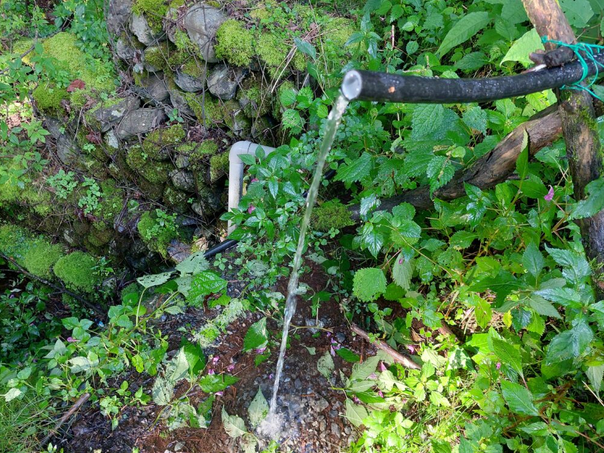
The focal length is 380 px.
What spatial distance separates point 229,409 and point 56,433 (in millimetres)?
860

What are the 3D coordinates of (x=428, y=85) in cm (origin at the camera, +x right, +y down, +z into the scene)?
(35, -39, 106)

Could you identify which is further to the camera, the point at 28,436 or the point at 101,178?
the point at 101,178

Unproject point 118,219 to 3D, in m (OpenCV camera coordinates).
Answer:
(-1.87, -0.07, 3.86)

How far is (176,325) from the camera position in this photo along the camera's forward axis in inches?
89.2

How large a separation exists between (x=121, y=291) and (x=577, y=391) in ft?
12.4

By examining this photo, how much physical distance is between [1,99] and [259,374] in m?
3.58

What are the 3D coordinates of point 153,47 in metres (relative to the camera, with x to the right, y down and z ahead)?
(-1.31, -1.58, 3.35)

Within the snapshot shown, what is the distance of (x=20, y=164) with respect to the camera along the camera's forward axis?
386 centimetres

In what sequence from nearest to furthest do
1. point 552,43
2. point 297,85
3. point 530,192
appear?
point 552,43, point 530,192, point 297,85

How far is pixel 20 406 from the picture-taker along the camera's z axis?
193 cm

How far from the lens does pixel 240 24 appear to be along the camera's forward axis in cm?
311

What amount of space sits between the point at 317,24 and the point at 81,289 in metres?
3.45

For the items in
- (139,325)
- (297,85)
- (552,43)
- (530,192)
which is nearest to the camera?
(552,43)

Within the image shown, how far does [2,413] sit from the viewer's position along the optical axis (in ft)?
6.16

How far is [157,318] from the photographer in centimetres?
229

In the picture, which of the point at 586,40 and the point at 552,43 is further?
the point at 586,40

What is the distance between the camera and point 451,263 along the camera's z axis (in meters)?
1.97

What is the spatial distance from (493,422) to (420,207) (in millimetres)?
1122

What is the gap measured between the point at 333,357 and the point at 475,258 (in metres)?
0.95

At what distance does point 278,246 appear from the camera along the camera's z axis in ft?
7.07

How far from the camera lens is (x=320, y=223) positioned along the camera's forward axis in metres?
2.42

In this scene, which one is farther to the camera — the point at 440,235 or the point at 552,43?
the point at 440,235
